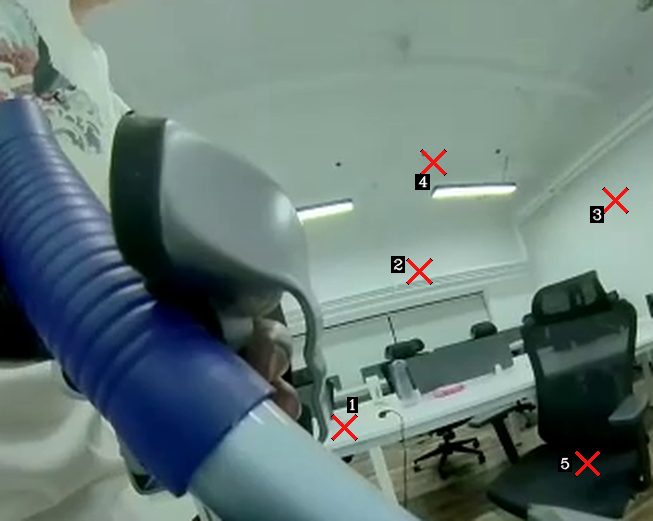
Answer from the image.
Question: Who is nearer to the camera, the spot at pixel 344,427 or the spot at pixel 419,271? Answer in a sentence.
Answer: The closer one is the spot at pixel 344,427.

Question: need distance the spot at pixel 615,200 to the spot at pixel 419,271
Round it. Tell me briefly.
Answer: Looks like 11 feet.

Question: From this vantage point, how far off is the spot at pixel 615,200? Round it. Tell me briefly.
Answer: About 10 feet.

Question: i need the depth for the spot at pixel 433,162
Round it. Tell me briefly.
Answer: About 15 feet.

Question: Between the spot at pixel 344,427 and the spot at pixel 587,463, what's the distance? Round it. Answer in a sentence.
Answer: It's about 4 feet.

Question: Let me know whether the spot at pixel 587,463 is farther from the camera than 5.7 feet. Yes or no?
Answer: no

